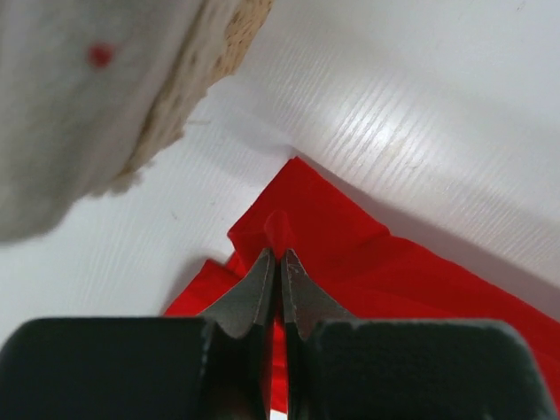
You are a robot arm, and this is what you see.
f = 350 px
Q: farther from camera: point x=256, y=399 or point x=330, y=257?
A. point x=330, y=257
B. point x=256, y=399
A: A
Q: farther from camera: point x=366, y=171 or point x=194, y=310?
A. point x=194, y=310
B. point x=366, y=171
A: A
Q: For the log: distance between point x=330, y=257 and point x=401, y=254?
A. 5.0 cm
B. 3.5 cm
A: A
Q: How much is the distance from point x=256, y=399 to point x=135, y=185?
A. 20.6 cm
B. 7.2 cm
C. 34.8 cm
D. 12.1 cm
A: A
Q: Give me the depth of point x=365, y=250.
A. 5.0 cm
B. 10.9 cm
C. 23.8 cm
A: C
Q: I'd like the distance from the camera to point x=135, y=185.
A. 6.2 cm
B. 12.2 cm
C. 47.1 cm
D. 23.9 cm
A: D
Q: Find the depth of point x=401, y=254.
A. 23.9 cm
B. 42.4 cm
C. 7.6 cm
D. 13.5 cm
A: A
